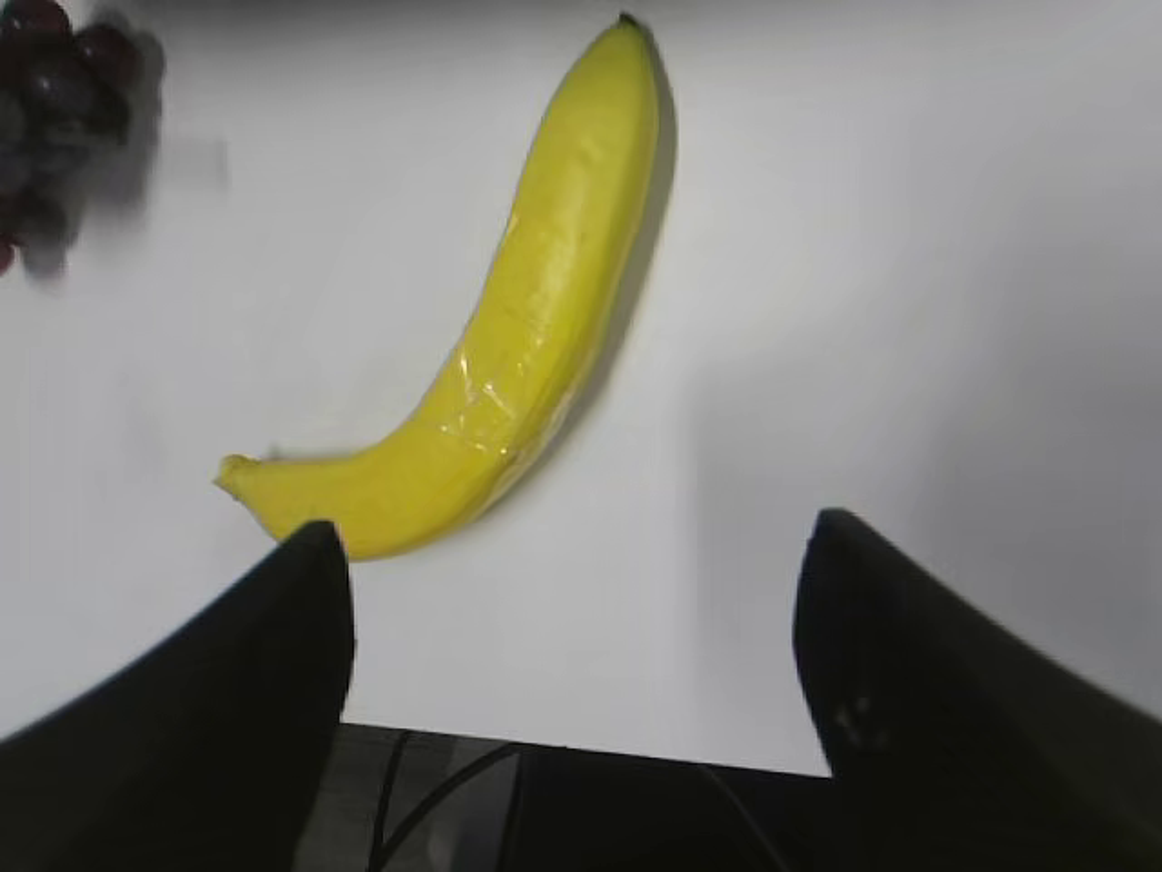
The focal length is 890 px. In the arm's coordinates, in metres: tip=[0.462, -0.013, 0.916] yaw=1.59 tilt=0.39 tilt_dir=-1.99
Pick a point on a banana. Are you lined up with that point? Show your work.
Banana: at (527, 326)
Where the gripper would land: (740, 369)
Offset right in the image ≈ -0.051 m
Offset up in the image ≈ 0.015 m
Image right, in the arm's axes = (cos(yaw), sin(yaw)) = (cos(1.59), sin(1.59)) = (-0.019, 1.000)
Image up, in the arm's axes = (-sin(yaw), cos(yaw)) = (-1.000, -0.019)
Move = offset right × image right + offset up × image up = -0.051 × (-0.019, 1.000) + 0.015 × (-1.000, -0.019) = (-0.014, -0.051) m
New position = tip + move = (0.462, -0.013) + (-0.014, -0.051) = (0.448, -0.064) m
Length of the move = √((-0.014)² + (-0.051)²) = 0.053 m
Lined up (within 0.02 m)? 0.053 ≥ 0.02, so no
